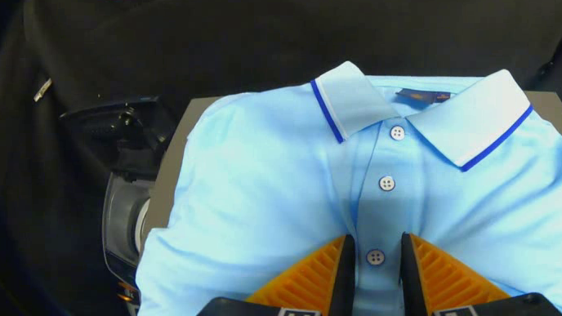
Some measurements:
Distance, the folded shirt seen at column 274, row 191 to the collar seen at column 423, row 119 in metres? 0.113
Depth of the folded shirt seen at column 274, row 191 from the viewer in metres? 0.174
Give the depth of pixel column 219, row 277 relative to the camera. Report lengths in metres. 0.152
